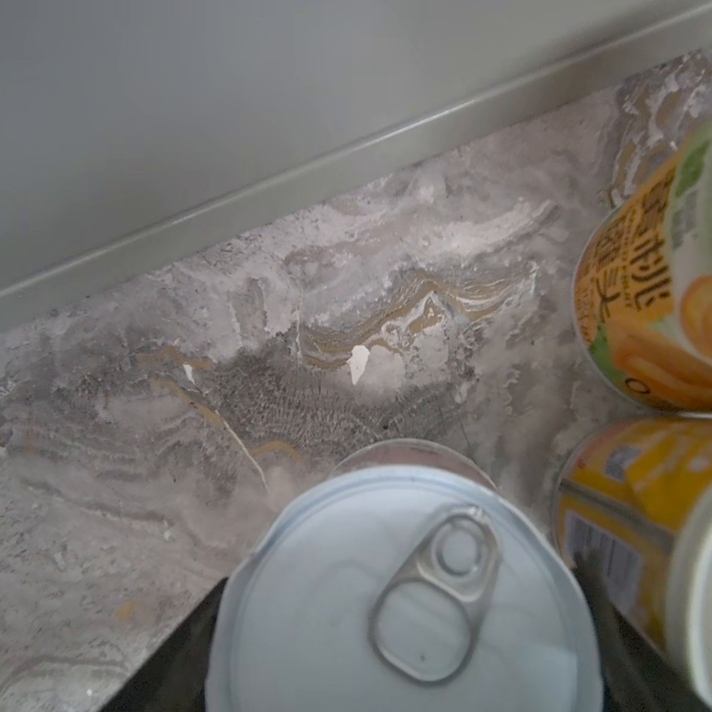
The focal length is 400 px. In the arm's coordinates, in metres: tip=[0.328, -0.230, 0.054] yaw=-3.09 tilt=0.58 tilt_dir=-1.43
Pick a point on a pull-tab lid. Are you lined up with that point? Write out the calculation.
Pull-tab lid: pixel (352, 597)
Spot straight below the gripper: (394, 598)
Gap right in the picture ≈ -0.008 m
Gap up in the picture ≈ 0.008 m
Picture right, in the arm's axes = (cos(yaw), sin(yaw)) = (cos(-3.09), sin(-3.09)) = (-0.999, -0.052)
Picture up, in the arm's axes = (-sin(yaw), cos(yaw)) = (0.052, -0.999)
Move = gap right * picture right + gap up * picture up = -0.008 * (-0.999, -0.052) + 0.008 * (0.052, -0.999) = (0.008, -0.008) m
New position = tip + move = (0.328, -0.230) + (0.008, -0.008) = (0.336, -0.238) m
Length of the move = sqrt(0.008^2 + (-0.008)^2) = 0.011 m
Lined up (within 0.02 m)? 0.011 < 0.02, so yes
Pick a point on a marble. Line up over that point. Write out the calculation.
Marble: pixel (71, 470)
Spot straight below the gripper: (394, 598)
Gap right in the picture ≈ -0.120 m
Gap up in the picture ≈ 0.022 m
Picture right, in the arm's axes = (cos(yaw), sin(yaw)) = (cos(-3.09), sin(-3.09)) = (-0.999, -0.052)
Picture up, in the arm's axes = (-sin(yaw), cos(yaw)) = (0.052, -0.999)
Move = gap right * picture right + gap up * picture up = -0.120 * (-0.999, -0.052) + 0.022 * (0.052, -0.999) = (0.121, -0.016) m
New position = tip + move = (0.328, -0.230) + (0.121, -0.016) = (0.449, -0.246) m
Length of the move = sqrt(0.121^2 + (-0.016)^2) = 0.122 m
Already lined up (within 0.02 m)? 0.122 >= 0.02, so no
